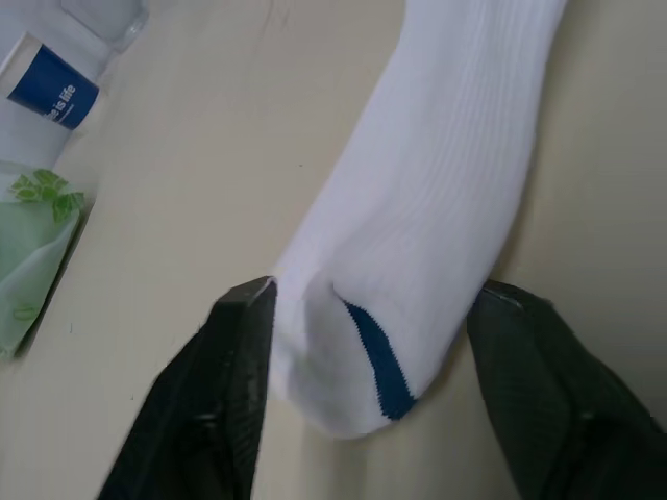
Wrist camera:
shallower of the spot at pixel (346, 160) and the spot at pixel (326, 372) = The spot at pixel (326, 372).
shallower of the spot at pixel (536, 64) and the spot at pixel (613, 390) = The spot at pixel (613, 390).
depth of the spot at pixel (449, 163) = 9.6 centimetres.
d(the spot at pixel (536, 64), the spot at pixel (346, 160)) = 6.0 centimetres.
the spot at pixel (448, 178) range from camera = 9.5 centimetres.
